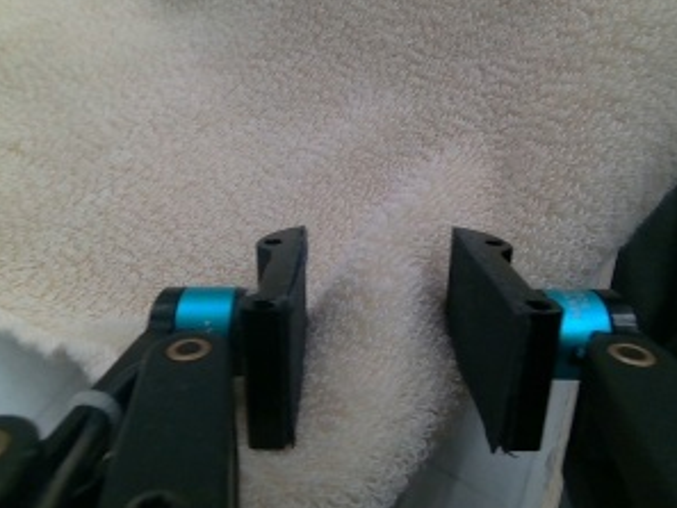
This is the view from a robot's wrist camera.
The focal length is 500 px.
Work out which of the spot at x=534, y=381 and the spot at x=7, y=338 is closer to the camera.
Answer: The spot at x=534, y=381 sits closer.
What's the camera's distance to the spot at x=17, y=181, in mm?
Answer: Its depth is about 107 millimeters.
If I'm looking through this camera, how far away is the spot at x=384, y=103, in mm?
Answer: Approximately 134 millimeters.
Distance of the spot at x=304, y=210 from camera < 50 millimeters?
Answer: No
quick q: the spot at x=101, y=140 under 56 millimeters from the cam?
Answer: No
how far away is the spot at x=188, y=310 from the camera in this shot
Answer in mm.
Answer: That's 80 millimeters.
